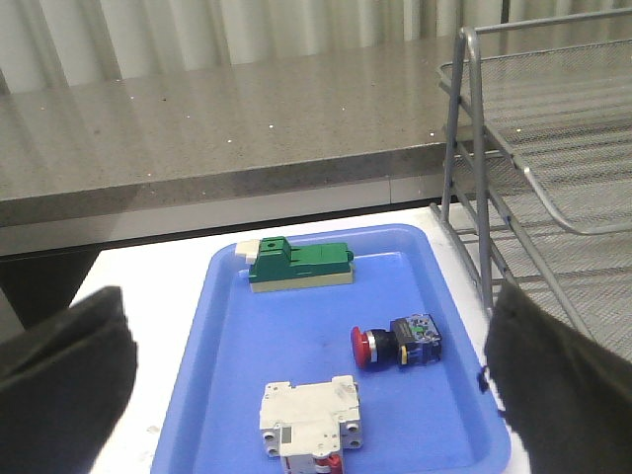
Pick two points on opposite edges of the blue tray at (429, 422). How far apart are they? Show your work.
Actual size ≈ 25.7 cm
Opposite edges: (186, 349), (472, 349)
Size in pixels = 472 − 186 = 286 px
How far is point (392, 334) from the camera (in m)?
0.438
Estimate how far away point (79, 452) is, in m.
0.080
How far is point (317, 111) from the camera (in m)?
0.803
